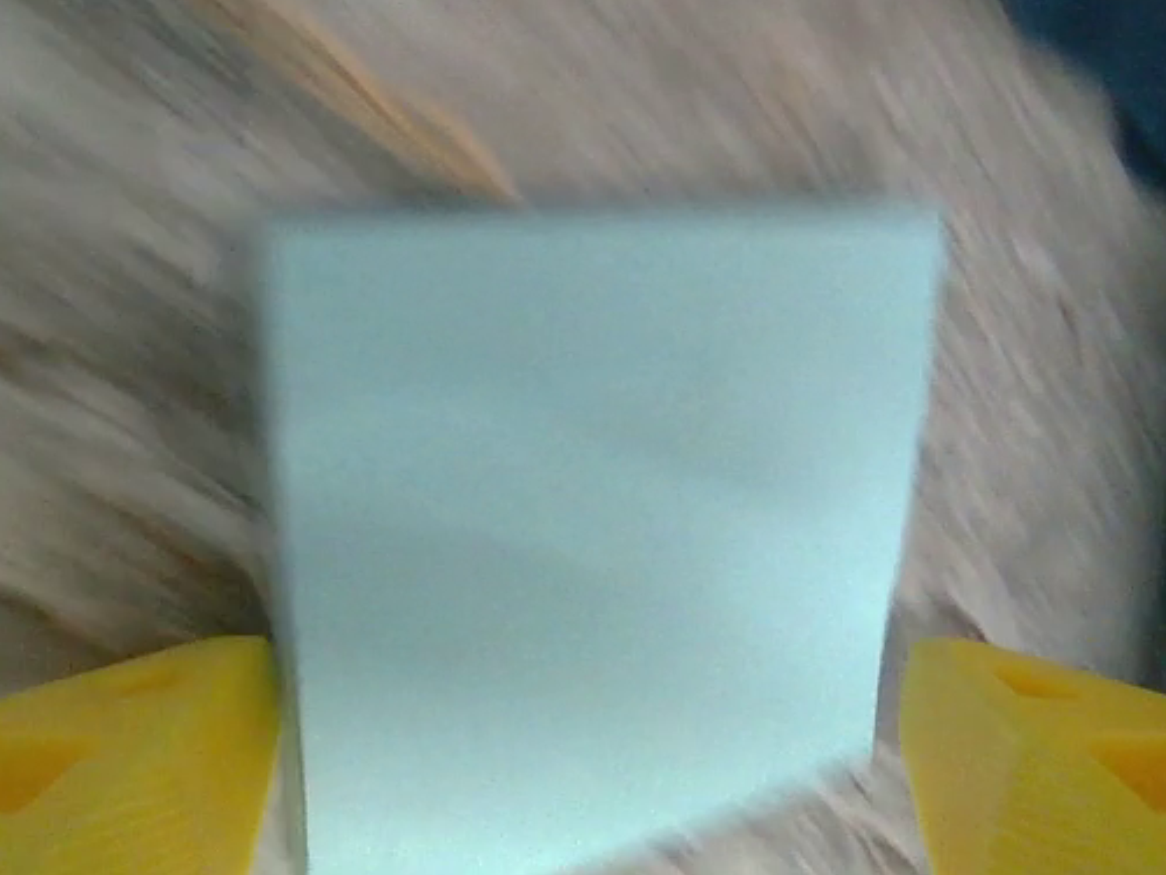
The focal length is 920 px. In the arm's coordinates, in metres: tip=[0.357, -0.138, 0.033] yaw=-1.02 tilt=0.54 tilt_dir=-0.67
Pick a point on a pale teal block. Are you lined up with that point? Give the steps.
Pale teal block: at (589, 531)
Spot straight below the gripper: (569, 667)
Error right in the image ≈ 0.003 m
Error up in the image ≈ 0.016 m
Image right, in the arm's axes = (cos(yaw), sin(yaw)) = (cos(-1.02), sin(-1.02)) = (0.523, -0.852)
Image up, in the arm's axes = (-sin(yaw), cos(yaw)) = (0.852, 0.523)
Move = error right · image right + error up · image up = 0.003 · (0.523, -0.852) + 0.016 · (0.852, 0.523) = (0.015, 0.006) m
Goal = tip + move = (0.357, -0.138) + (0.015, 0.006) = (0.372, -0.132) m
Length of the move = √(0.015² + 0.006²) = 0.016 m
Lined up (within 0.02 m)? 0.016 < 0.02, so yes
